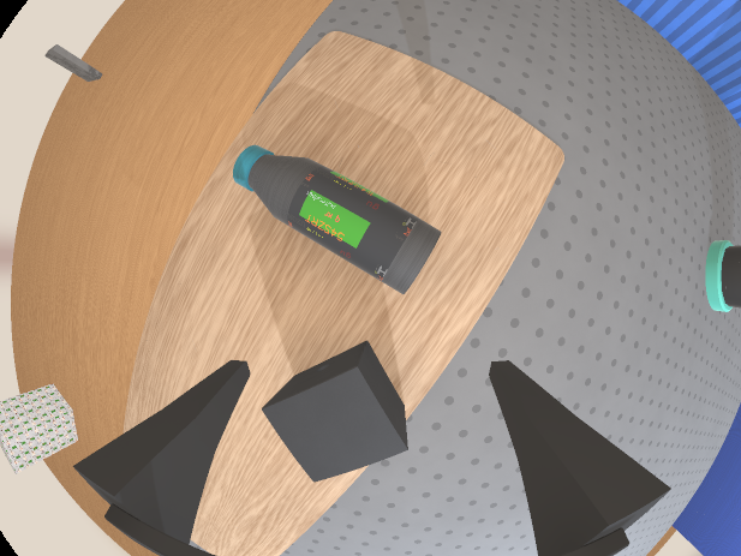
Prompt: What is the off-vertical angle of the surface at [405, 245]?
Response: 86°

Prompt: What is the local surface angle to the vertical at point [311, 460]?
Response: 90°

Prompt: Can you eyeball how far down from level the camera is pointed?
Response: 85°

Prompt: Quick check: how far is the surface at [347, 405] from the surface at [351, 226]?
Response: 9.3 cm

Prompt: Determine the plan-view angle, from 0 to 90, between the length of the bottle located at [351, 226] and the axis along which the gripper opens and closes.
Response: 32°

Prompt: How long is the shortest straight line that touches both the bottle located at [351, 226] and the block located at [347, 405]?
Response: 4.0 cm

